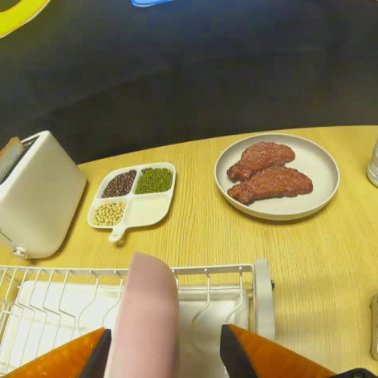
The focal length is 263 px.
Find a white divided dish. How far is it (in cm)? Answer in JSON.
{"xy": [132, 200], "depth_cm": 42.7}
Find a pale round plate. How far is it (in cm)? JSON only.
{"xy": [277, 176], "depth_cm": 36.2}
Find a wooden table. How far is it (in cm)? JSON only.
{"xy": [343, 249], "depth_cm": 27.1}
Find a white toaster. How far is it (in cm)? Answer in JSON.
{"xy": [30, 198], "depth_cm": 35.8}
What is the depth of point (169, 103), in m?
0.476
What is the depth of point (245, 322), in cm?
24.0
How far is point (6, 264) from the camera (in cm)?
45.1
